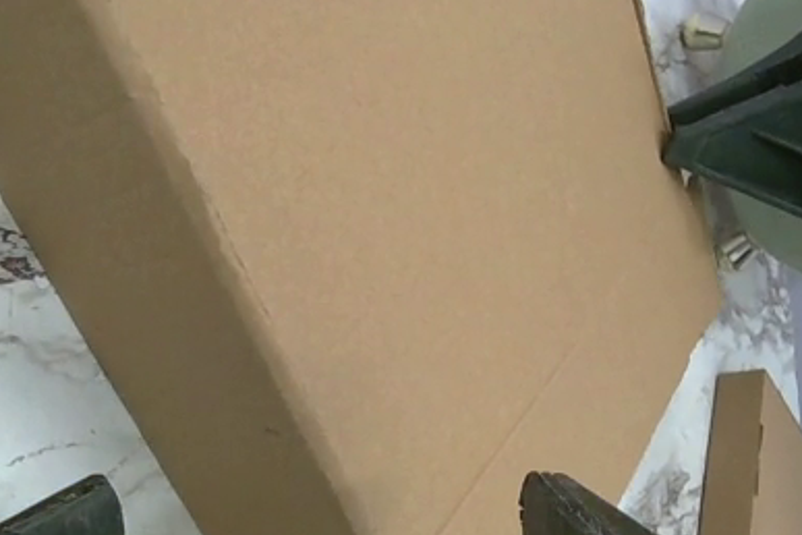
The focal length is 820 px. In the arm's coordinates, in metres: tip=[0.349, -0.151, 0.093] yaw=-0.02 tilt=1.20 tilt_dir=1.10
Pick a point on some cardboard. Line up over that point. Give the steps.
Cardboard: at (318, 142)
Going straight down, the gripper lands at: (85, 492)
Offset right in the image ≈ 0.013 m
Offset up in the image ≈ 0.076 m
Image right, in the arm's axes = (cos(yaw), sin(yaw)) = (cos(-0.02), sin(-0.02)) = (1.000, -0.020)
Image up, in the arm's axes = (-sin(yaw), cos(yaw)) = (0.020, 1.000)
Move = offset right × image right + offset up × image up = 0.013 × (1.000, -0.020) + 0.076 × (0.020, 1.000) = (0.015, 0.076) m
Goal = tip + move = (0.349, -0.151) + (0.015, 0.076) = (0.364, -0.075) m
Distance to move = √(0.015² + 0.076²) = 0.077 m
Lined up before the move (within 0.02 m)? 0.077 ≥ 0.02, so no
